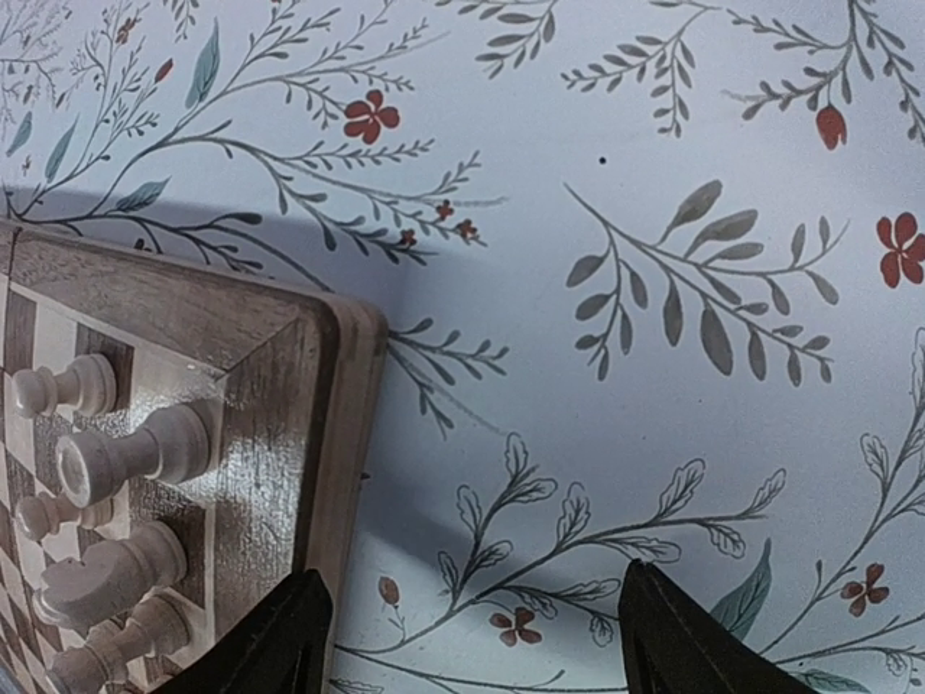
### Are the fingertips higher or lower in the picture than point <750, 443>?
lower

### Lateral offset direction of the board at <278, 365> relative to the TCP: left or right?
left

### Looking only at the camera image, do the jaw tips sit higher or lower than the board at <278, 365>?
lower

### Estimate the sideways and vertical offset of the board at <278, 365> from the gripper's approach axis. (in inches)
1.4 in left; 1.8 in up

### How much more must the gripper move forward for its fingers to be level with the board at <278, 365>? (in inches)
0.7 in

